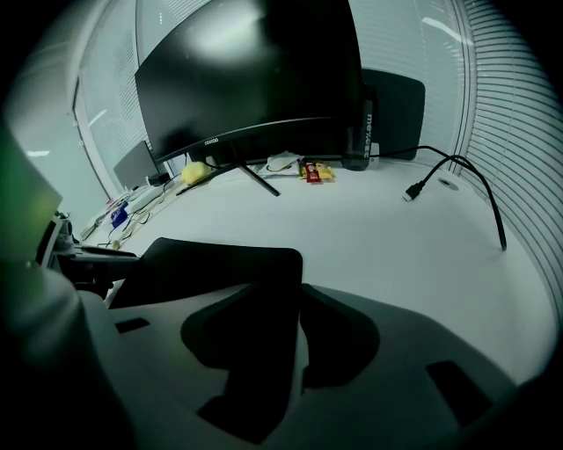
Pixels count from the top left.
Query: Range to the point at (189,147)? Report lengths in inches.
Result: 10.8
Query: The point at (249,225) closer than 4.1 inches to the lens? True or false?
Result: False
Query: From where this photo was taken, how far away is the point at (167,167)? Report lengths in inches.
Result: 20.8
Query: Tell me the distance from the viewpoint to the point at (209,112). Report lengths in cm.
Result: 20.8
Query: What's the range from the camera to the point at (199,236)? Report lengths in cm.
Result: 18.8
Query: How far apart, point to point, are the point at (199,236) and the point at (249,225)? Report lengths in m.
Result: 0.084
